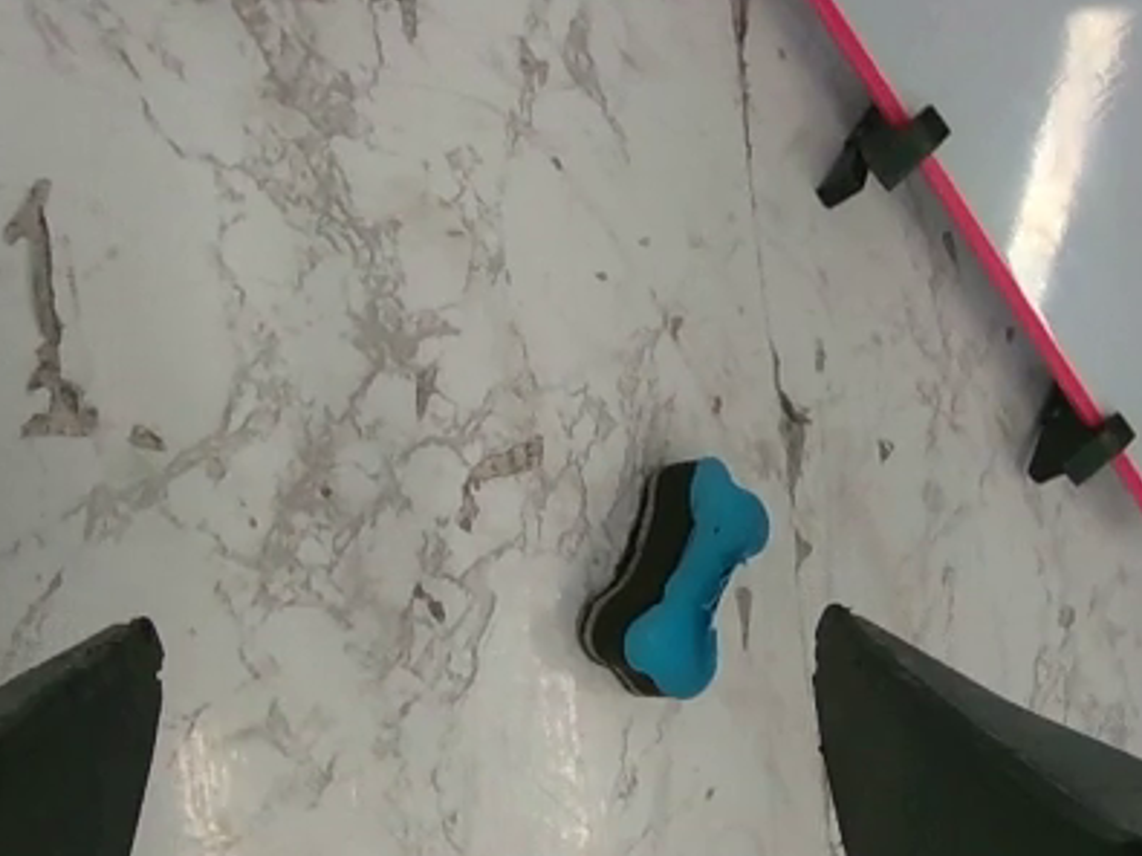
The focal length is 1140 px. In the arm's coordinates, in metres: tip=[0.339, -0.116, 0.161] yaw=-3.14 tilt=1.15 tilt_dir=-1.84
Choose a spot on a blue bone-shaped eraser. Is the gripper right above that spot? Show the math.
Blue bone-shaped eraser: at (701, 524)
Going straight down, the gripper lands at: (172, 680)
Gap right in the picture: about 0.149 m
Gap up in the picture: about 0.049 m
Picture right, in the arm's axes = (cos(yaw), sin(yaw)) = (cos(-3.14), sin(-3.14)) = (-1.000, -0.002)
Picture up, in the arm's axes = (-sin(yaw), cos(yaw)) = (0.002, -1.000)
Move = gap right * picture right + gap up * picture up = 0.149 * (-1.000, -0.002) + 0.049 * (0.002, -1.000) = (-0.149, -0.049) m
New position = tip + move = (0.339, -0.116) + (-0.149, -0.049) = (0.190, -0.165) m
Distance to move = sqrt((-0.149)^2 + (-0.049)^2) = 0.157 m
Lined up (within 0.02 m)? 0.157 >= 0.02, so no
